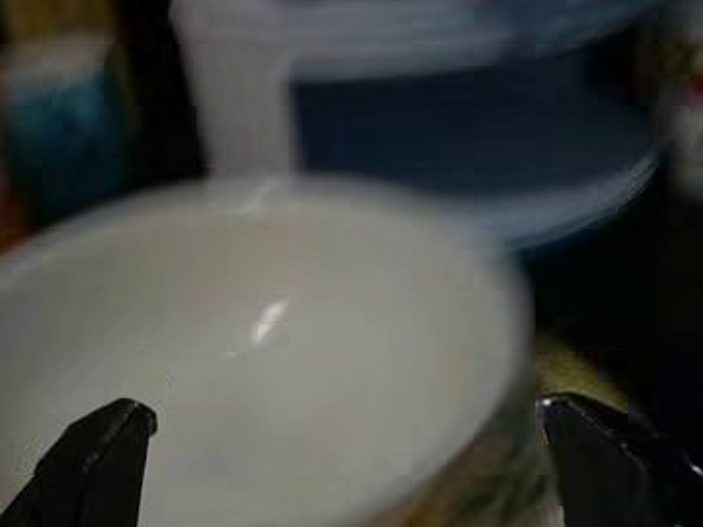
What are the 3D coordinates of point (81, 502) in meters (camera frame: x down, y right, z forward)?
(0.025, -0.028, 0.077)

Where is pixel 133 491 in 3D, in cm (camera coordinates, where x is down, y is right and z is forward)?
(2.9, -2.8, 9.6)

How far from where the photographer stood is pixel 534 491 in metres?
0.202

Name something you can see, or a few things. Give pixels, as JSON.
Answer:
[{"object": "white bowl", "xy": [210, 370]}, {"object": "white-and-blue container", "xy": [443, 31]}]

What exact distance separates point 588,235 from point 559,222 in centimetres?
2.8

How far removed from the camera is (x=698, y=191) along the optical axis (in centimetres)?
38.3

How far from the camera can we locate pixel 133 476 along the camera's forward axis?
9.6cm

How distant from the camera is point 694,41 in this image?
1.150 ft

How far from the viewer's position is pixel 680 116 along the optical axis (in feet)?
1.214

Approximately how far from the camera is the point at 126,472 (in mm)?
92

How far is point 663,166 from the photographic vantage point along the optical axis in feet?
1.268

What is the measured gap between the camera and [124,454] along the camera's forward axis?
9.1 cm
